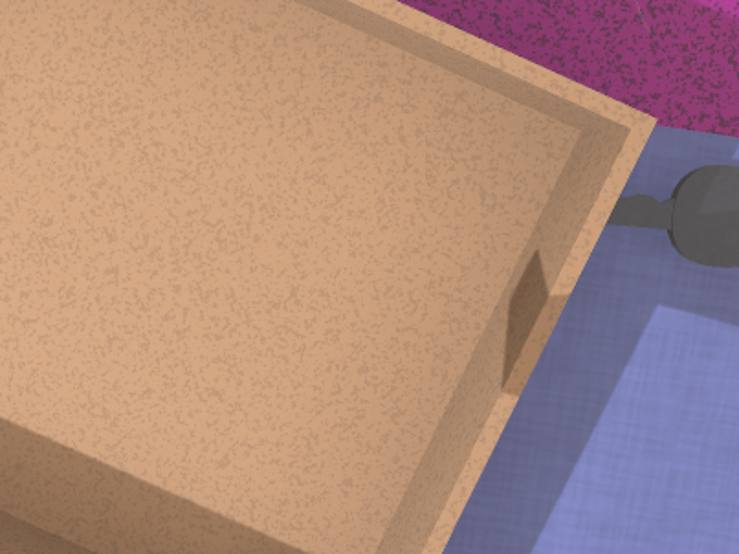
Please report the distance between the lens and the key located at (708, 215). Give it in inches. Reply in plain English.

Maybe 9.1 inches.

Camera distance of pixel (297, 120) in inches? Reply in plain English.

Around 8.5 inches.

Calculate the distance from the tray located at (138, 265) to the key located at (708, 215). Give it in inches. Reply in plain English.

Straight line: 5.3 inches.

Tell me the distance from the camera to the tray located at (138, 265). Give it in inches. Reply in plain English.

Its depth is about 8.6 inches.

